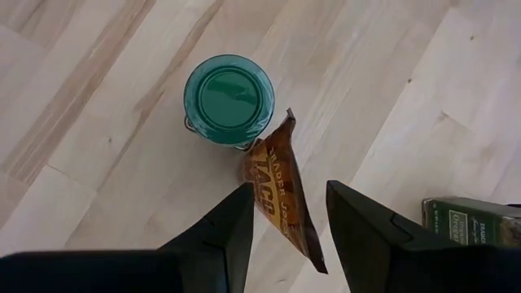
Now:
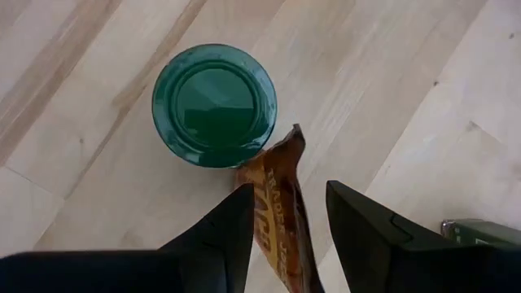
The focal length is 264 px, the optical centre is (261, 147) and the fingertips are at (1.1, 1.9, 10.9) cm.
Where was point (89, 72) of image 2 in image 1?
[114, 83]
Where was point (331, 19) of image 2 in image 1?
[317, 30]
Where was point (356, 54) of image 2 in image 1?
[340, 59]
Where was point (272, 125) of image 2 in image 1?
[271, 112]
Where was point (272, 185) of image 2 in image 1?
[273, 159]
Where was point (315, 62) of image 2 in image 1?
[305, 66]
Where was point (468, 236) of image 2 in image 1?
[443, 209]
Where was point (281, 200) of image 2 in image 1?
[280, 169]
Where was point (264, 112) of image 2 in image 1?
[265, 103]
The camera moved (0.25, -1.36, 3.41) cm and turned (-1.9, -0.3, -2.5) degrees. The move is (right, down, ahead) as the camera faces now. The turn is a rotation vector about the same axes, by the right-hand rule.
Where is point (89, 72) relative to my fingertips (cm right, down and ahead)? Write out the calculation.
Same point in image 1: (114, 83)
Lens distortion: small
Corrected for the turn = (114, 83) rotated by (1.9, 0.3, 2.5) degrees = (118, 67)
Disparity in x = 118 − 89 = 29 px
Pixels from centre = 118 − 261 = -143 px
Depth = (focal length × move right − pixels from centre × move ahead) ÷ disparity = (264 × 0.25 − (-143) × 3.41) ÷ 29 = (66 − (-487.63)) ÷ 29 = 553.63 ÷ 29 = 19.1 cm
Right of the camera ≈ -12.6 cm
Down from the camera ≈ -5.5 cm
Offset = (right, down, depth) − fingertips = (-12.6, -5.5, 19.1) − (1.1, 1.9, 10.9) = (-13.7, -7.4, 8.2) cm
Is that point where the fingertips would close? no
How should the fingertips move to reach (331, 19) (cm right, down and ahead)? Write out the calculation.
Same point in image 1: (317, 30)
Lens distortion: small
Corrected for the turn = (317, 30) rotated by (1.9, 0.3, 2.5) degrees = (325, 22)
Disparity in x = 325 − 331 = -6 px, too small to triangulate
Depth ≈ 20.8 cm
Right of the camera = (x − centre x) × depth ÷ focal length = (331 − 261) × 20.8 ÷ 264 = 5.5 cm
Down from the camera = (y − centre y) × depth ÷ focal length = (19 − 147) × 20.8 ÷ 264 = -10.1 cm
Offset = (right, down, depth) − fingertips = (5.5, -10.1, 20.8) − (1.1, 1.9, 10.9) = (4.4, -12.0, 9.9) cm
Is that point where the fingertips would close? no
